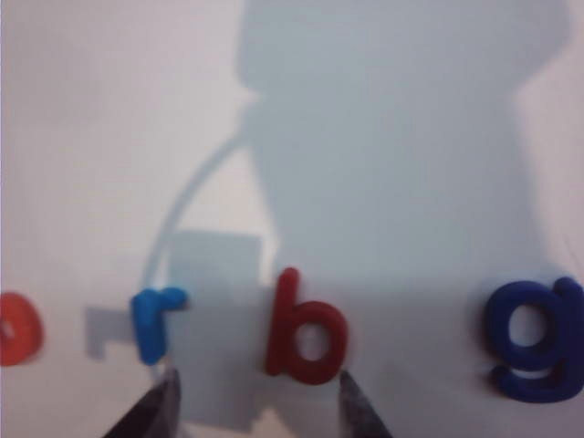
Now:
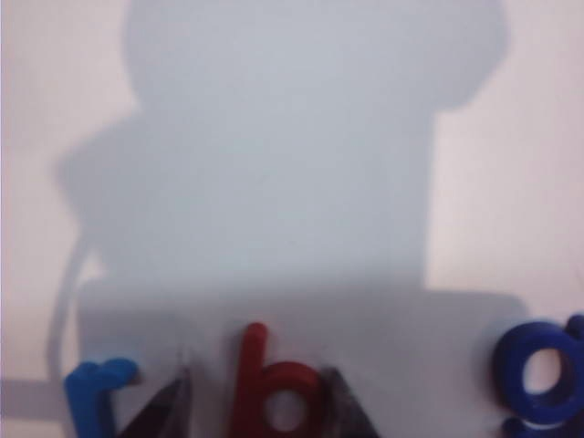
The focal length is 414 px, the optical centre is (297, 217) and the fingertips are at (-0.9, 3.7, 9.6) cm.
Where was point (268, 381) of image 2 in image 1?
[298, 315]
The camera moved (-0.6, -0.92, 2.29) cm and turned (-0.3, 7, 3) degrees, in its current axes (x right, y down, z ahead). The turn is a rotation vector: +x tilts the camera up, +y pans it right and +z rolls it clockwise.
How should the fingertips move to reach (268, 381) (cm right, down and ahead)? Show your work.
Match in image 1: (298, 315)
Lens distortion: small
Without the rotation = (298, 315) rotated by (0.3, -7, -3) degrees = (252, 314)
Parallax in y = 314 - 381 = -67 px
Pixels from centre = 314 - 217 = 97 px
Depth = (focal length * move down - pixels from centre * move ahead) / parallax = (414 * (-0.92) - 97 * 2.29) / (-67) = (-380.88 - 222.13) / (-67) = -603.01 / (-67) = 9.0 cm
Right of the camera = (x - centre x) * depth / focal length = (268 - 297) * 9.0 / 414 = -0.6 cm
Down from the camera = (y - centre y) * depth / focal length = (381 - 217) * 9.0 / 414 = 3.6 cm
Offset = (right, down, depth) - fingertips = (-0.6, 3.6, 9.0) - (-0.9, 3.7, 9.6) = (0.3, -0.1, -0.6) cm
If I closed now, would that point be between the fingertips? yes
